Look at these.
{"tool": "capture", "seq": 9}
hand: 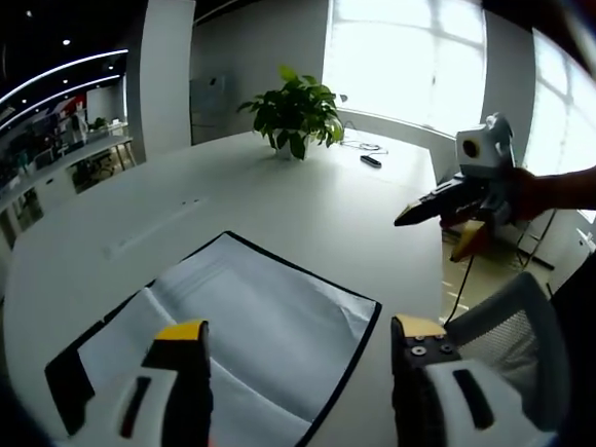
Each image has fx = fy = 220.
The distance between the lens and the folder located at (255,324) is 0.25 m.
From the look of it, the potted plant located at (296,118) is 0.70 m from the camera.
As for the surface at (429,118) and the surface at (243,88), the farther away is the surface at (243,88).
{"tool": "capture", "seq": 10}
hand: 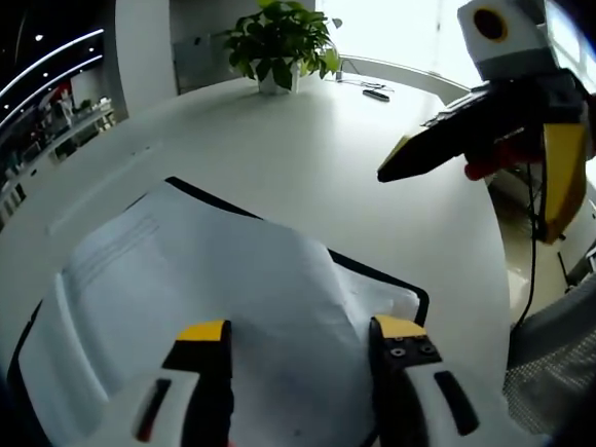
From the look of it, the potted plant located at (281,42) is 0.44 m from the camera.
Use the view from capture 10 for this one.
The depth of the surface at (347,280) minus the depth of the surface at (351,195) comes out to -0.08 m.
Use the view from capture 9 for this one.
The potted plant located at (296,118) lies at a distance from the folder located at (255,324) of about 0.67 m.
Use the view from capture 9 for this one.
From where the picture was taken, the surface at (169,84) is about 1.91 m away.
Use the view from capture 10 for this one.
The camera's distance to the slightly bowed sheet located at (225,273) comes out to 0.14 m.
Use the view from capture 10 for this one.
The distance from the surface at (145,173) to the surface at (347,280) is 0.32 m.
